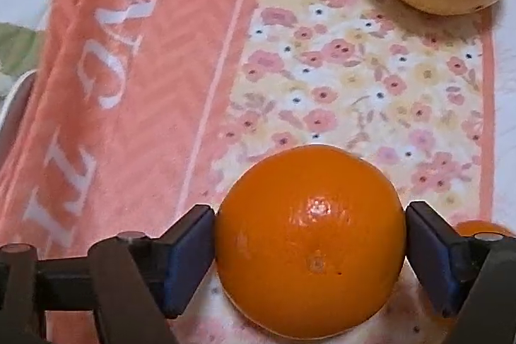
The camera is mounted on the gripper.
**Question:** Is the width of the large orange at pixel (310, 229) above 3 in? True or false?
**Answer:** false

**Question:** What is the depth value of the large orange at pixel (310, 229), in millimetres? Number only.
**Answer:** 131

